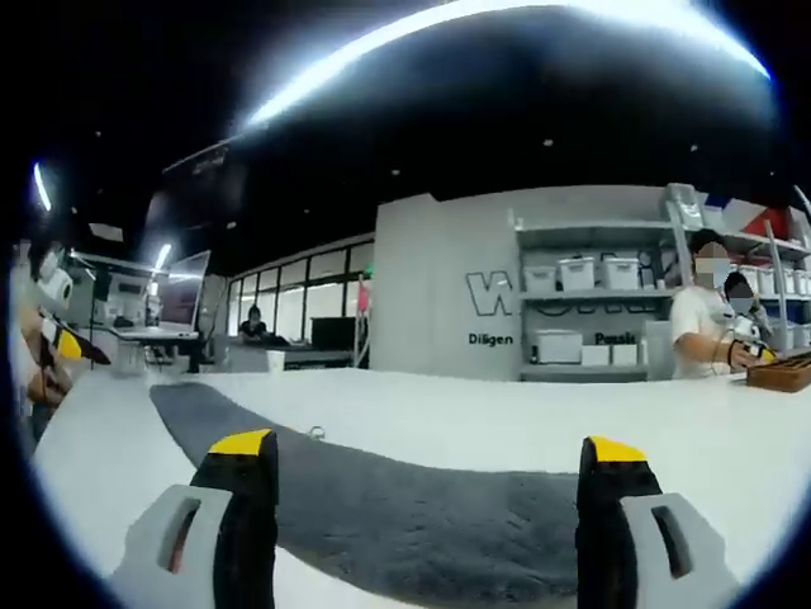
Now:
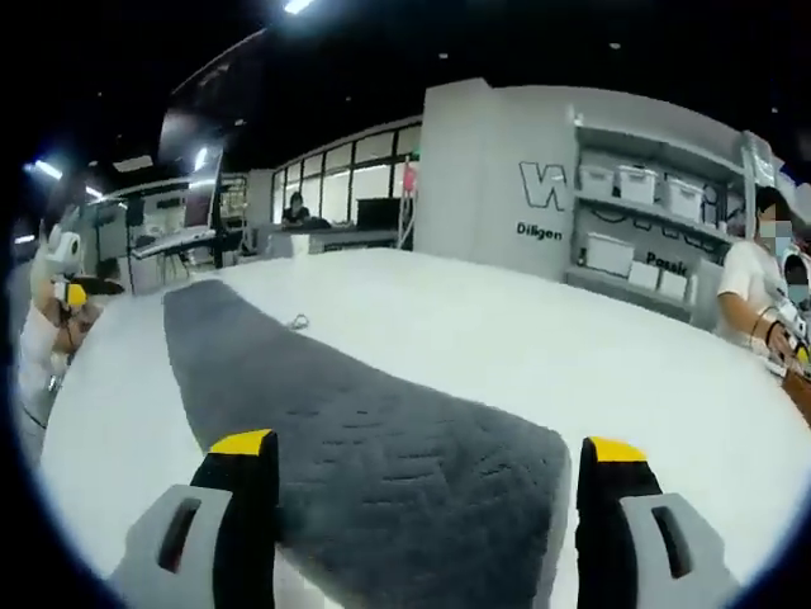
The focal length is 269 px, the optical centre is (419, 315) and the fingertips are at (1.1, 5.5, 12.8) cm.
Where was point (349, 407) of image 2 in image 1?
[394, 490]
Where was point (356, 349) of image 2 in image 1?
[382, 450]
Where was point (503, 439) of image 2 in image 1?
[536, 489]
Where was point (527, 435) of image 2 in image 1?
[553, 483]
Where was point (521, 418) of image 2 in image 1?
[545, 473]
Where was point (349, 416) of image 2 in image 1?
[394, 494]
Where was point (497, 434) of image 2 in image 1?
[531, 486]
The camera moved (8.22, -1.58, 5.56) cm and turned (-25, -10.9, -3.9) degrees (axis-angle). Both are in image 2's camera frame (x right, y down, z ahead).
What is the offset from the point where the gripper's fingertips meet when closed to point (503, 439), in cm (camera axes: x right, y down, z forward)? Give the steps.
In image 1: (536, 489)
Lens distortion: too large to triangulate
Depth by eye ~ 17.2 cm
Right of the camera ~ 6.0 cm
Down from the camera ~ 8.9 cm
From the fingertips = (right, down, depth) - fingertips = (6.0, 8.9, 17.2) - (1.1, 5.5, 12.8) = (4.9, 3.4, 4.4) cm
If I closed now, would that point be between the fingertips? no
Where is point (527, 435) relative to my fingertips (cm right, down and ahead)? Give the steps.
In image 1: (553, 483)
Lens distortion: too large to triangulate
Depth by eye ~ 17.4 cm
Right of the camera ~ 8.0 cm
Down from the camera ~ 8.9 cm
From the fingertips = (right, down, depth) - fingertips = (8.0, 8.9, 17.4) - (1.1, 5.5, 12.8) = (6.9, 3.4, 4.6) cm
If I closed now, would that point be between the fingertips? no
